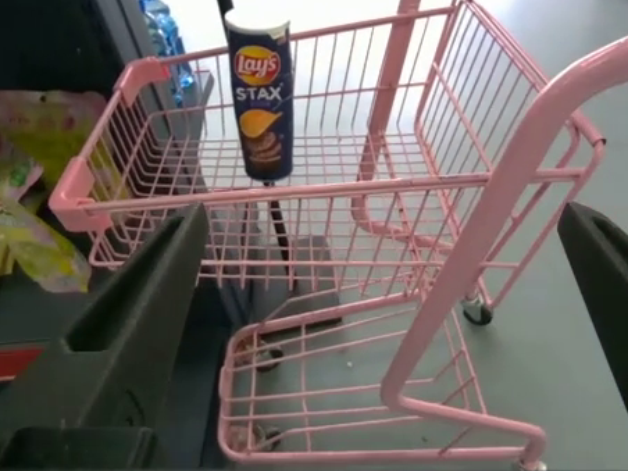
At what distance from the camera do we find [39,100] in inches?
23.35

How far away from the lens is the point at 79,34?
1.875 ft

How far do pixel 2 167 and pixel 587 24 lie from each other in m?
2.619

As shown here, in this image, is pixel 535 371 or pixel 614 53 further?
pixel 535 371

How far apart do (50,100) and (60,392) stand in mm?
628

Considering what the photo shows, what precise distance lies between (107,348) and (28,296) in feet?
2.023

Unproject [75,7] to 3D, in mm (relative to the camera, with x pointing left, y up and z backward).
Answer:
(280, 269, -549)

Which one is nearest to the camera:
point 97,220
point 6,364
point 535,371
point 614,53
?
point 614,53

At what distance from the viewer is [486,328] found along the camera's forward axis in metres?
1.074

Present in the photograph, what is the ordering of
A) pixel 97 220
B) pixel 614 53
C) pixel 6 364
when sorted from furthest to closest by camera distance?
pixel 6 364 > pixel 97 220 > pixel 614 53

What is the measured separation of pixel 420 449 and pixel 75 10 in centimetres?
91.7

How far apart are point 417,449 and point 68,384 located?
3.100 ft

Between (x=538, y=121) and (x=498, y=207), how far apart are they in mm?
74

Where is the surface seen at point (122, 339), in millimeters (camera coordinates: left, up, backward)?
(33, -18, -82)

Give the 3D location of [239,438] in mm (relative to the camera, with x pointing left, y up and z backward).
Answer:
(137, -377, -851)

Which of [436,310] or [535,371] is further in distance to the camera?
[535,371]

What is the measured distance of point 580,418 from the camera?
3.016ft

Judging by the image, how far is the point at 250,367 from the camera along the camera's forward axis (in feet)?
3.225

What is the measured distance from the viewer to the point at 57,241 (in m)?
0.543

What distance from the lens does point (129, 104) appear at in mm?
568

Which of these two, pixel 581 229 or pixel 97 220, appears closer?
pixel 581 229

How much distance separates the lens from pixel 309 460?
0.850m

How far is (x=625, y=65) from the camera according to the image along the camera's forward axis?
260 millimetres
